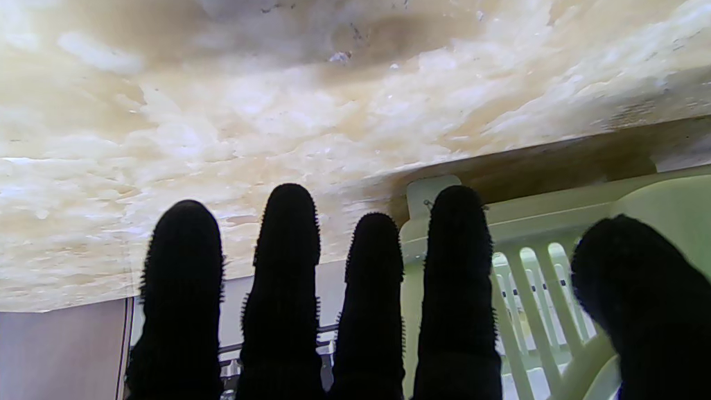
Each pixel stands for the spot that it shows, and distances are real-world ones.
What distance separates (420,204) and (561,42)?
0.161 meters

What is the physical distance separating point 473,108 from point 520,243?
4.13 inches

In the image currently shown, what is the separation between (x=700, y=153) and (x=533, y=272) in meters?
0.262

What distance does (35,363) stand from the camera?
0.588 meters

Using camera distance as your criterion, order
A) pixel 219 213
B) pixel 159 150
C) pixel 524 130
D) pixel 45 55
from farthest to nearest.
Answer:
pixel 219 213, pixel 524 130, pixel 159 150, pixel 45 55

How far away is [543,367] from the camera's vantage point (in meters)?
0.232

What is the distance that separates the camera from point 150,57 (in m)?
0.142

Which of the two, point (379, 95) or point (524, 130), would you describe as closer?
point (379, 95)

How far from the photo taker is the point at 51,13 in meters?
0.119

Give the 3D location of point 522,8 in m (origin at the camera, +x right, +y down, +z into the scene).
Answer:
(0.064, -0.073, 0.146)

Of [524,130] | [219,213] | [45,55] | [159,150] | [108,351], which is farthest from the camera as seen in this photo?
[108,351]

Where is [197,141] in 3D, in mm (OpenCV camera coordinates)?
(-83, -30, 202)

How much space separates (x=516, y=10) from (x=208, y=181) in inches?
7.87

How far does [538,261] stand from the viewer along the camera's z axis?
0.255 metres

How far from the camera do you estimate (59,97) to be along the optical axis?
0.154 meters

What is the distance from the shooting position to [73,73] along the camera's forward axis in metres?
0.143

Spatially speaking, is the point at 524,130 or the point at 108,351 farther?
the point at 108,351

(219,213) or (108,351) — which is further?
(108,351)

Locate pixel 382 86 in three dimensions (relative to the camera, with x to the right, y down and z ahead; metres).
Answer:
(0.013, -0.053, 0.180)

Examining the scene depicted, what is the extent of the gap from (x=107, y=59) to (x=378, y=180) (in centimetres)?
19.4

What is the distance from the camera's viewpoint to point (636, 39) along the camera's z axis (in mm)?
175

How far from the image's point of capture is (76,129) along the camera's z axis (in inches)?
6.91

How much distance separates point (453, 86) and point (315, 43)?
7.6 cm
